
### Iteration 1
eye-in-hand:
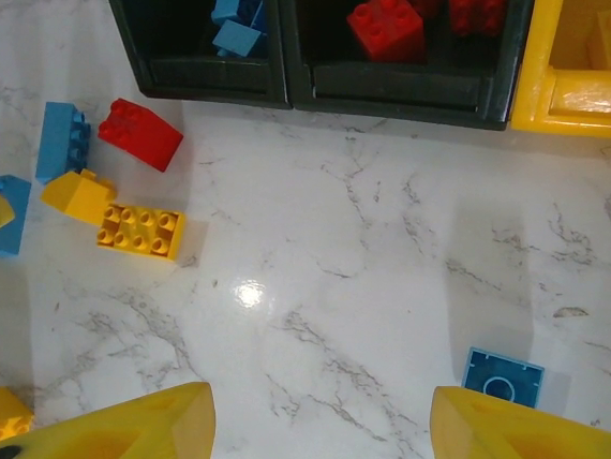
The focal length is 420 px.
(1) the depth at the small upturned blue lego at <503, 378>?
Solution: 18.2 cm from the camera.
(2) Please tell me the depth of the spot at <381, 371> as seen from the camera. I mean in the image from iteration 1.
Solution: I'd say 22.2 cm.

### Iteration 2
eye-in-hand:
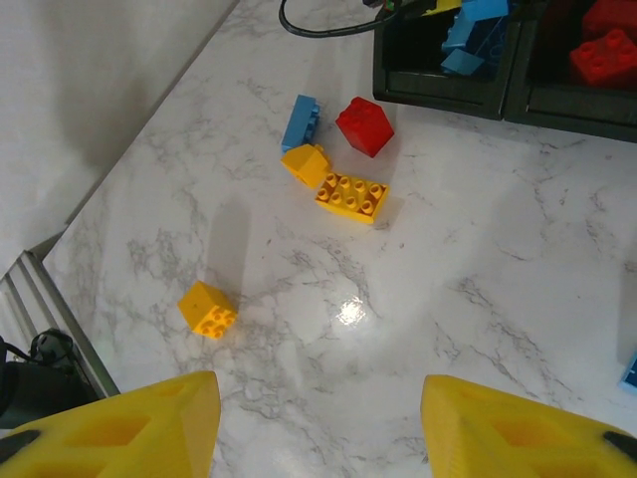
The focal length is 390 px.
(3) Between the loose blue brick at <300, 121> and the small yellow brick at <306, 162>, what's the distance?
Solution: Best guess: 5.5 cm.
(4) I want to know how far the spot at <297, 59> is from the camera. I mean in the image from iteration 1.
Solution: That's 23.4 cm.
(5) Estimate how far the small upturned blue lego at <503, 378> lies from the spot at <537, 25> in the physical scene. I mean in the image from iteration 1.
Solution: 15.3 cm
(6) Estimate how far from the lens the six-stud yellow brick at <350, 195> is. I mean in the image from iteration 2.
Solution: It's about 33.7 cm away.
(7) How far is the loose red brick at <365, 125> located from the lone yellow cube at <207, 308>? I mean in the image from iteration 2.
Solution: Somewhere around 21.1 cm.
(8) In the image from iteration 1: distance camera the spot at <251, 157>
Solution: The camera is 29.1 cm from the spot at <251, 157>.
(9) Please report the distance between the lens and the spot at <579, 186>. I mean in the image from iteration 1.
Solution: Around 21.3 cm.
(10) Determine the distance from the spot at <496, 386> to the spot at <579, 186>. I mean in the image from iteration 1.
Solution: Straight line: 11.2 cm.
